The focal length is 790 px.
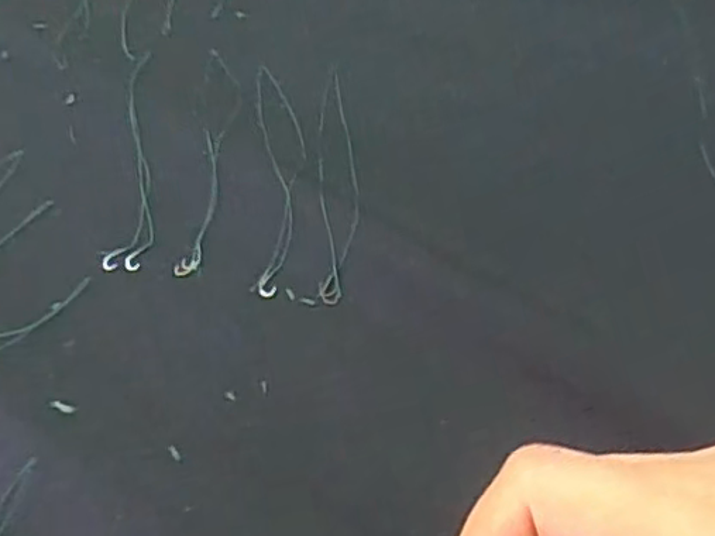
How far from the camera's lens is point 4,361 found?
32.1 centimetres

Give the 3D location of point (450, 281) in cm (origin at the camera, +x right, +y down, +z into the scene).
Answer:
(3.8, 0.5, 32.3)

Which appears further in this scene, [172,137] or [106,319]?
[172,137]

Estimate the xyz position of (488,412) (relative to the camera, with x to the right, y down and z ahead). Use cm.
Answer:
(4.9, 5.3, 29.1)

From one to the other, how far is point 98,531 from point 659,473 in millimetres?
197

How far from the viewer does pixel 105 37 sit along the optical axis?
444 millimetres

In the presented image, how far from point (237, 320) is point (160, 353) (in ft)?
0.110

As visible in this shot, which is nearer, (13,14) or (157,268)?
(157,268)

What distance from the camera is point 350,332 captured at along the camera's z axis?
31.8 cm

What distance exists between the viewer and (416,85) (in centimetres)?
40.6

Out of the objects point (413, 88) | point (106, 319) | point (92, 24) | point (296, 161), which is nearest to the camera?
point (106, 319)

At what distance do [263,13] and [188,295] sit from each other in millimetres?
193

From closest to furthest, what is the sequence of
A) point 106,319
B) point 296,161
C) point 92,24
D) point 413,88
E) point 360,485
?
point 360,485, point 106,319, point 296,161, point 413,88, point 92,24

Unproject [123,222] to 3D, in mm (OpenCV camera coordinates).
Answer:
(-107, -21, 363)

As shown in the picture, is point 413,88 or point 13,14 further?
point 13,14

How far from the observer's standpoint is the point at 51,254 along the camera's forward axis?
0.355 metres

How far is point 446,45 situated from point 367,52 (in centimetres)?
4.3

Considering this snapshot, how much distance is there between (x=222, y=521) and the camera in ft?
0.906

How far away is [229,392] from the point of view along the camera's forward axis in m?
0.307

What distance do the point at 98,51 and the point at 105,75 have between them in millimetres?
24

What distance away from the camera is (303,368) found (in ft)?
1.021

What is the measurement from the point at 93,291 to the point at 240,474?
11.2 centimetres

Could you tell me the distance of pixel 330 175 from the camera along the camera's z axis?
362mm
